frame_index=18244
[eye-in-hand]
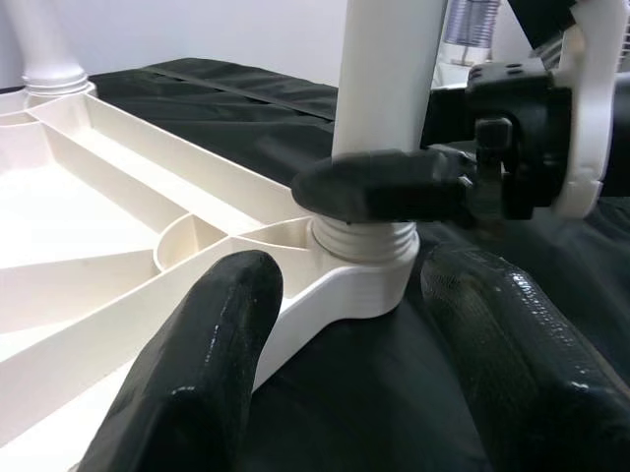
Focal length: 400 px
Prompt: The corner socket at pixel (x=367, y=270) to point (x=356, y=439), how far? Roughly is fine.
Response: roughly 7 cm

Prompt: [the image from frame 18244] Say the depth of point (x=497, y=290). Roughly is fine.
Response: roughly 7 cm

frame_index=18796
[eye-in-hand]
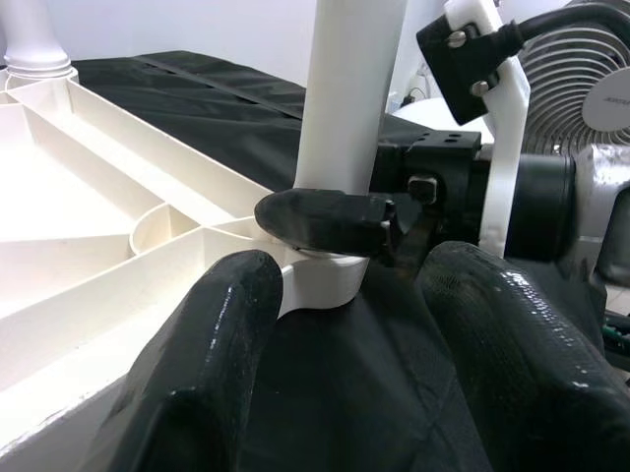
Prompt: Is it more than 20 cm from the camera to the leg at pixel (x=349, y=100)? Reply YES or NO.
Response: NO

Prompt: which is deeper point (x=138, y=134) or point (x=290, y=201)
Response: point (x=138, y=134)

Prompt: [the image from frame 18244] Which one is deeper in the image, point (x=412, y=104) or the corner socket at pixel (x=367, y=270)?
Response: the corner socket at pixel (x=367, y=270)

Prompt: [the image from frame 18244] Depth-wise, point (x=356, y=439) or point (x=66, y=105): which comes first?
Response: point (x=356, y=439)

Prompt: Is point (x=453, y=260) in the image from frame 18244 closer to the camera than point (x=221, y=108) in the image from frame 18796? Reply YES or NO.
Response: YES

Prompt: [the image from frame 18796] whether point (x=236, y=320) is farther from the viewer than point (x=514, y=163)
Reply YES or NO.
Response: NO

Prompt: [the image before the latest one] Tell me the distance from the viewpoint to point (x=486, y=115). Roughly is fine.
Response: roughly 14 cm

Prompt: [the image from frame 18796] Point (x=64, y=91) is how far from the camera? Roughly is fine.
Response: roughly 32 cm

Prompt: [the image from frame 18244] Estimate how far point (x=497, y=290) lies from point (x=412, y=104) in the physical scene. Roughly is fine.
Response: roughly 10 cm

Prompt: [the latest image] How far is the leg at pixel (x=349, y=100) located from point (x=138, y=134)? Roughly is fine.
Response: roughly 18 cm

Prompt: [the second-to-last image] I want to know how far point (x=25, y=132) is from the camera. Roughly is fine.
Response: roughly 29 cm

